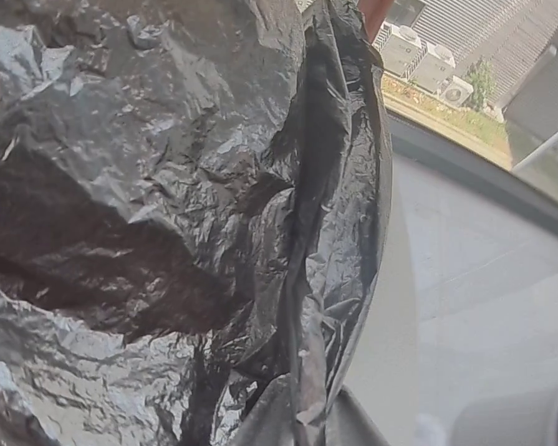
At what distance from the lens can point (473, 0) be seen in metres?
0.530

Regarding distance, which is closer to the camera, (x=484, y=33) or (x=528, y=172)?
(x=484, y=33)

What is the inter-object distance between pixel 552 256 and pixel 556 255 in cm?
3.0

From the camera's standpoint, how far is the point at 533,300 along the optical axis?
72.7cm

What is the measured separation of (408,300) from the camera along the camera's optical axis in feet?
2.066

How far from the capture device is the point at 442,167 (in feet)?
2.608

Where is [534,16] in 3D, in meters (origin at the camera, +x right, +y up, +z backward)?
(0.555, 0.455, -0.507)

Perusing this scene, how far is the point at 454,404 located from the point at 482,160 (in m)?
0.661

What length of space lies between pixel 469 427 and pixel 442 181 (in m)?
0.605

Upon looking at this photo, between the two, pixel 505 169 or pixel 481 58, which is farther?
pixel 505 169

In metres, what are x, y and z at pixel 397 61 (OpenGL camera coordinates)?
(0.278, 0.383, -0.690)

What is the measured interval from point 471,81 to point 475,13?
171 millimetres

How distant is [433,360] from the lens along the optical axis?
23.02 inches

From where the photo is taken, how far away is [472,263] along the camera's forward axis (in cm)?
72.0

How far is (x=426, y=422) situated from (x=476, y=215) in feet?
1.856

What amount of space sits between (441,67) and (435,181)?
297 millimetres

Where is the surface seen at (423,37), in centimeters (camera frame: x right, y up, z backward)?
(32.0, 41.9, -62.6)

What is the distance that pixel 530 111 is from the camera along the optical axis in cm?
68.3

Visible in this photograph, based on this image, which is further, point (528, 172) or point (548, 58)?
point (528, 172)

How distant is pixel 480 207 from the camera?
0.819 m

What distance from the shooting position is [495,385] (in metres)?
0.592
